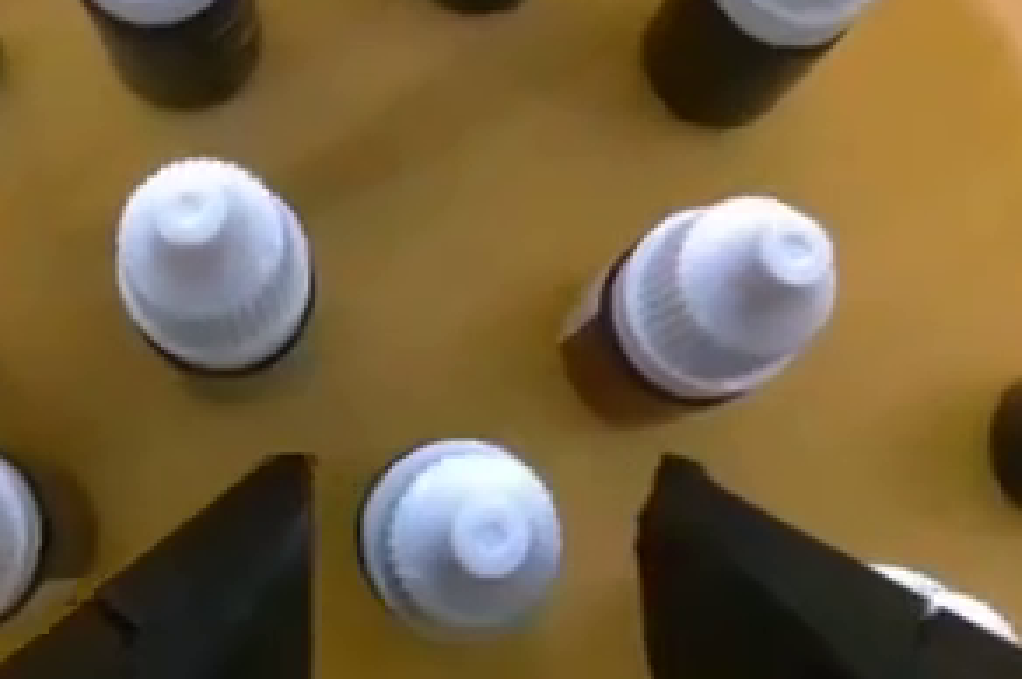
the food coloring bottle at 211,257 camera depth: 9.3 centimetres.
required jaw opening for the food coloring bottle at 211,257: 1.7 centimetres.
